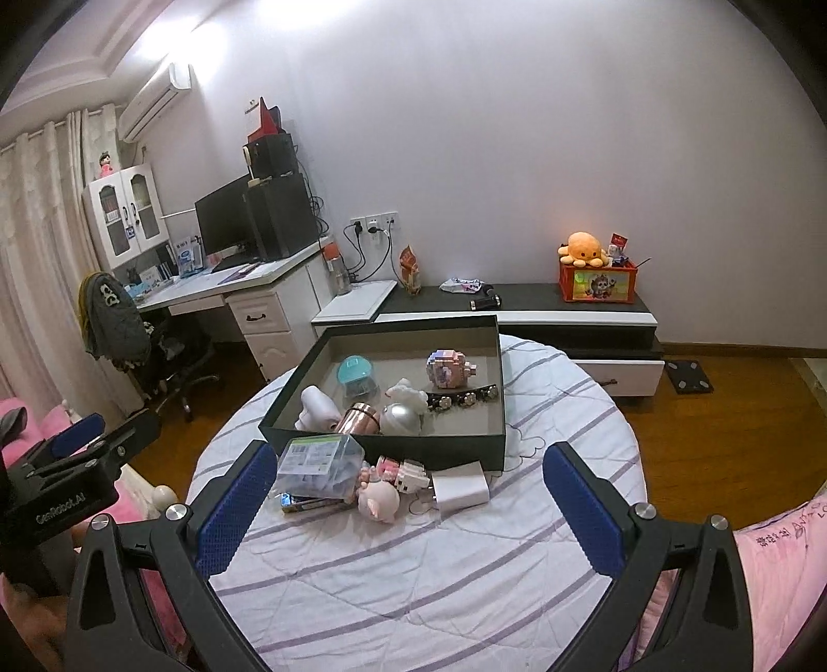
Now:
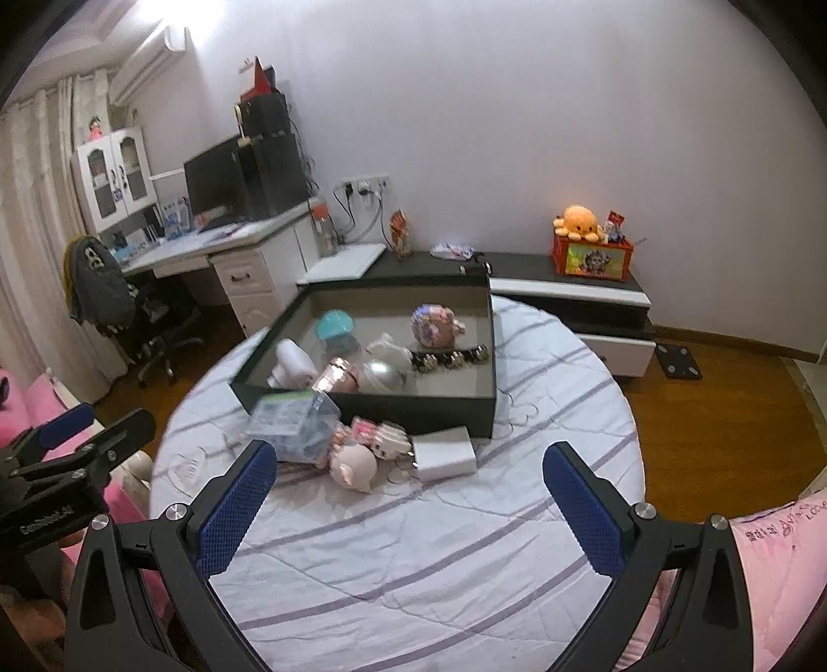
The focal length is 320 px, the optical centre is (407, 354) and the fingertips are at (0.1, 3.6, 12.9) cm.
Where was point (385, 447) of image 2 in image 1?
[407, 482]
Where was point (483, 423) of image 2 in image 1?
[494, 457]
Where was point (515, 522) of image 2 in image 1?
[525, 545]
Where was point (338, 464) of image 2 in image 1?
[365, 499]
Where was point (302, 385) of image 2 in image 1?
[327, 429]
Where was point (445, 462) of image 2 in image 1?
[462, 494]
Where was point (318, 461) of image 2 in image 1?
[346, 497]
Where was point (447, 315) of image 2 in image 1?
[459, 357]
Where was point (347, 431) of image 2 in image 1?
[372, 470]
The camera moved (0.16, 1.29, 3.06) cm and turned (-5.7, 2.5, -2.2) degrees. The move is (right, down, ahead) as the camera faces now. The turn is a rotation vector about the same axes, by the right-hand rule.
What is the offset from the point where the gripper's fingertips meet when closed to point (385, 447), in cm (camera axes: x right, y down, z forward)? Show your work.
In image 1: (407, 482)
Lens distortion: small
Without the rotation = (407, 482) rotated by (5.7, -2.5, 2.2) degrees = (389, 446)
Parallax in x = 389 - 385 = 4 px, too small to triangulate
Depth by eye ≈ 25.8 cm
Right of the camera ≈ -1.8 cm
Down from the camera ≈ 7.7 cm
From the fingertips = (right, down, depth) - fingertips = (-1.8, 7.7, 25.8) - (0.1, 3.6, 12.9) = (-1.9, 4.1, 12.9) cm
Between the fingers? no
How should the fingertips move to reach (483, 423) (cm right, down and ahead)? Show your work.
In image 1: (494, 457)
Lens distortion: small
Without the rotation = (494, 457) rotated by (5.7, -2.5, 2.2) degrees = (474, 425)
Parallax in x = 474 - 483 = -9 px, too small to triangulate
Depth by eye ≈ 27.3 cm
Right of the camera ≈ 6.7 cm
Down from the camera ≈ 6.1 cm
From the fingertips = (right, down, depth) - fingertips = (6.7, 6.1, 27.3) - (0.1, 3.6, 12.9) = (6.6, 2.5, 14.4) cm
Between the fingers? no
